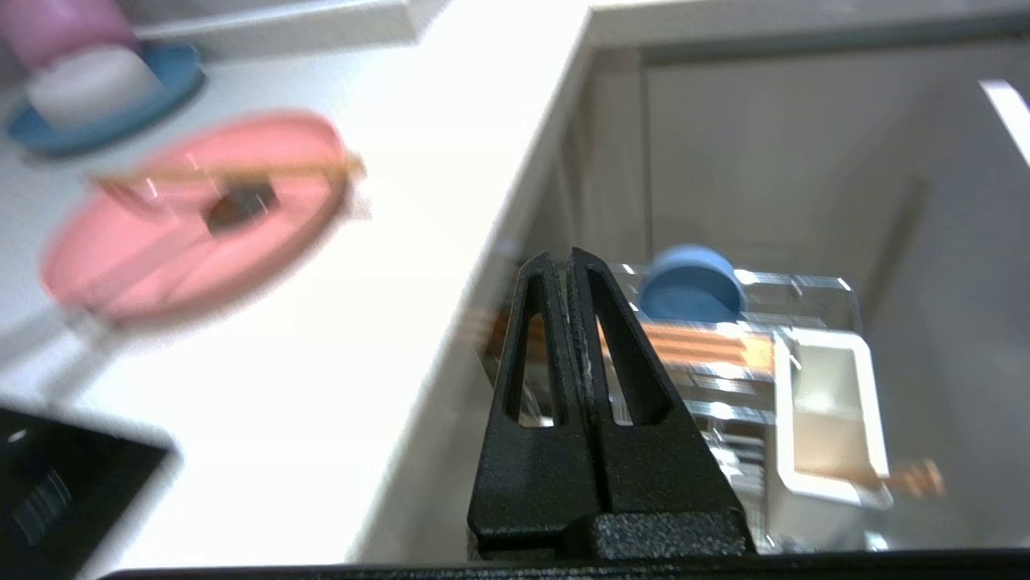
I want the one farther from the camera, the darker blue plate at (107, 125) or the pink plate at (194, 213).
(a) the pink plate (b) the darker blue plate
b
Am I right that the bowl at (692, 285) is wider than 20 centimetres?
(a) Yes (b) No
b
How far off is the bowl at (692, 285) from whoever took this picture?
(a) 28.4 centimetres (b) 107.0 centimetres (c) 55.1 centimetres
c
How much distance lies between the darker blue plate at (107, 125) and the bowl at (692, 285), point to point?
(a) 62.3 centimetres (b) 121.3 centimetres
a
